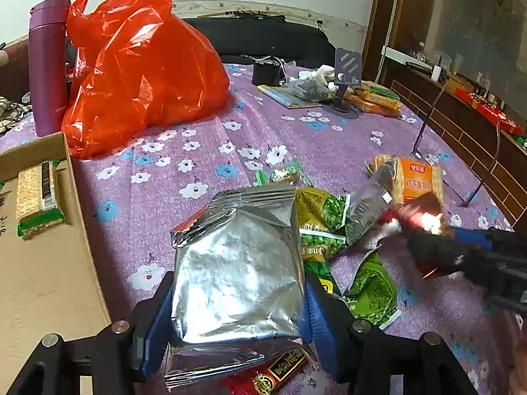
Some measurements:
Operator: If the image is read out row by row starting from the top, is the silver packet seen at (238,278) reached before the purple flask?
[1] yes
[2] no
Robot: 2
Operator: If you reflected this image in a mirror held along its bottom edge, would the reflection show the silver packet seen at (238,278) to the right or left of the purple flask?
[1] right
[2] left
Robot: 1
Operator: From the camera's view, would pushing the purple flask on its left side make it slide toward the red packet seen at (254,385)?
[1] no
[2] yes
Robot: 2
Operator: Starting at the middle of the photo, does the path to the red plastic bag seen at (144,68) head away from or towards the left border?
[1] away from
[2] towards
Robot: 2
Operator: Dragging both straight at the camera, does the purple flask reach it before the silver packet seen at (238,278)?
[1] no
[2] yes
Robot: 1
